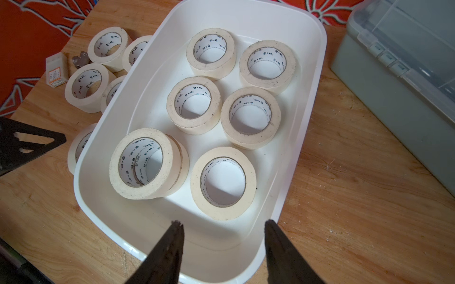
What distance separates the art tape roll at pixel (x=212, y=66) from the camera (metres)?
Roughly 0.35 metres.
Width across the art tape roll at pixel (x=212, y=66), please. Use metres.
Roughly 0.11 metres.
